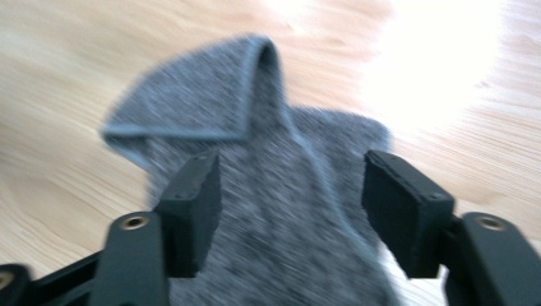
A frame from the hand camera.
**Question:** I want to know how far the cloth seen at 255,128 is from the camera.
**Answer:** From the viewpoint of this photo, the cloth seen at 255,128 is 18.7 cm away.

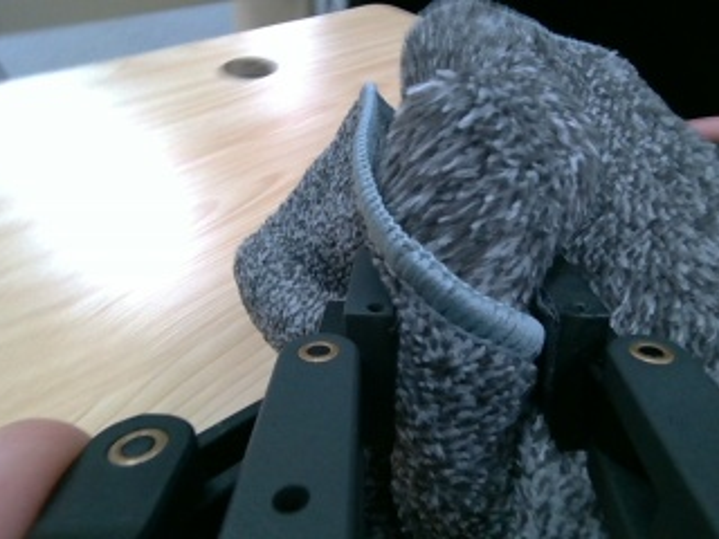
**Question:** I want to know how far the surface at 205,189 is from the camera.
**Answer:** From the viewpoint of this photo, the surface at 205,189 is 32.0 cm away.

